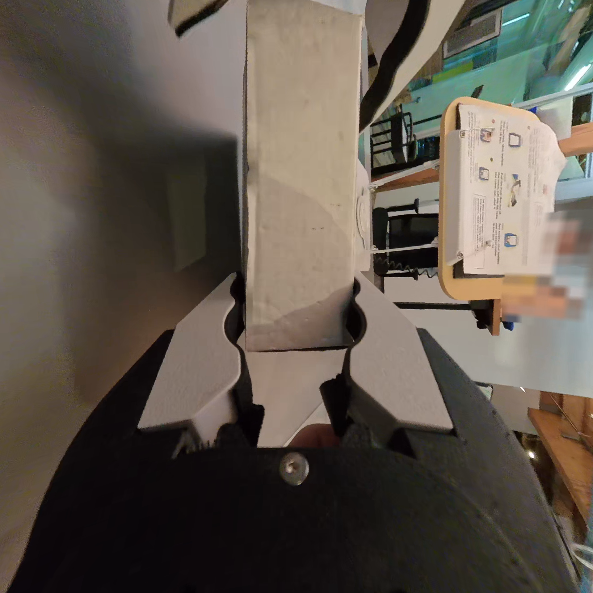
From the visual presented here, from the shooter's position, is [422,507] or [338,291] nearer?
[422,507]

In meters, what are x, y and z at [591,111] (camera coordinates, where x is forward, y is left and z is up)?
(2.726, -3.230, 2.022)

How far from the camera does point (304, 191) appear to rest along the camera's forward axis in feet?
0.35

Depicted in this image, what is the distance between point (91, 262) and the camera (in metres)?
0.12

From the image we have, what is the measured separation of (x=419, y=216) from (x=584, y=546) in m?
5.27

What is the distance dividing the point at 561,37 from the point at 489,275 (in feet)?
19.58

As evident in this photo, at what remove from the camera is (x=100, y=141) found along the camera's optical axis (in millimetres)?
121

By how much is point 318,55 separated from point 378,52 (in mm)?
83

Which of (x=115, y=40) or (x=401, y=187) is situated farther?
(x=401, y=187)

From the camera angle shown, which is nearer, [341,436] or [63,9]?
[341,436]

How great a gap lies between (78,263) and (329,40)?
0.486 feet

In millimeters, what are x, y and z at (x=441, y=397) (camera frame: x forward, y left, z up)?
(68, -39, -28)

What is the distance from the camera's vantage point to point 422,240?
2108mm

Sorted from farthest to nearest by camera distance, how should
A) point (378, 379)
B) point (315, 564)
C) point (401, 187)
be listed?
point (401, 187)
point (378, 379)
point (315, 564)

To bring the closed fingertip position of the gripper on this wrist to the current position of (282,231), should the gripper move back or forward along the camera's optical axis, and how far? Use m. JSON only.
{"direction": "back", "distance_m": 0.046}

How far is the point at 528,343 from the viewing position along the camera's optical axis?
363.4 centimetres

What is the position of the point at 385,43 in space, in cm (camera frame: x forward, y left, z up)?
(15.0, -5.4, 15.3)

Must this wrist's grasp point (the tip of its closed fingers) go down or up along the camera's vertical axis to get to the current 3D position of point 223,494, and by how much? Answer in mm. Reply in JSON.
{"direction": "down", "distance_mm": 51}

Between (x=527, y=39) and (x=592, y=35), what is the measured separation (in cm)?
117.3

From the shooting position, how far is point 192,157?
0.547 feet

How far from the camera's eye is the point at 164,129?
0.15 meters

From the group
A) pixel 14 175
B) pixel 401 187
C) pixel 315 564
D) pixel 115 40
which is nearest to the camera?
pixel 315 564

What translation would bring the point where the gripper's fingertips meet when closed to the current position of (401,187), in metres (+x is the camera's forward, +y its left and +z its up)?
(2.433, -1.092, 1.120)

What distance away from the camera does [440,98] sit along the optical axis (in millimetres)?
4034

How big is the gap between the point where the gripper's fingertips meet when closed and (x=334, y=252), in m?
0.04

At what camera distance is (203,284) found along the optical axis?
175mm

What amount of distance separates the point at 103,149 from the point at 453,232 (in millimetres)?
454
